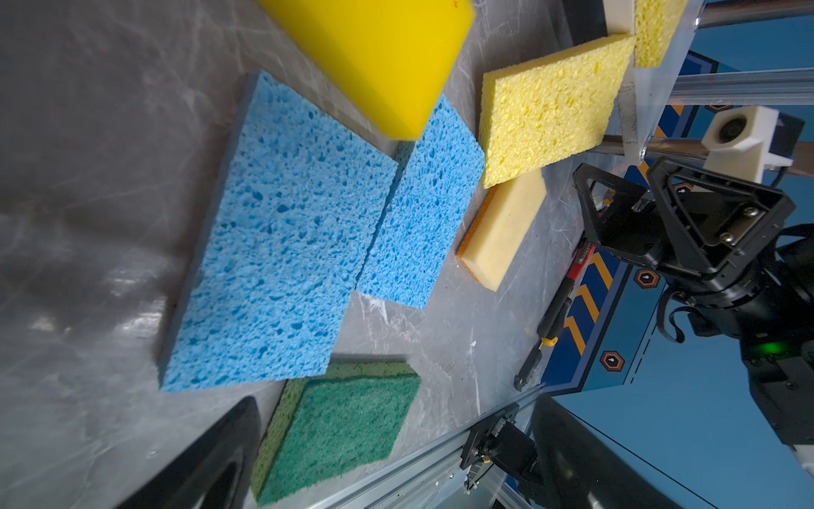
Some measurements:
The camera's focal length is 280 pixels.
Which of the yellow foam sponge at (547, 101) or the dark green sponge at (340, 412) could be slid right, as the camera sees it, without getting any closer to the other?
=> the yellow foam sponge
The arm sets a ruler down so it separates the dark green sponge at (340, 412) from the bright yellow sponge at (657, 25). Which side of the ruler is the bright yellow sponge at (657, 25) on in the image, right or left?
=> right
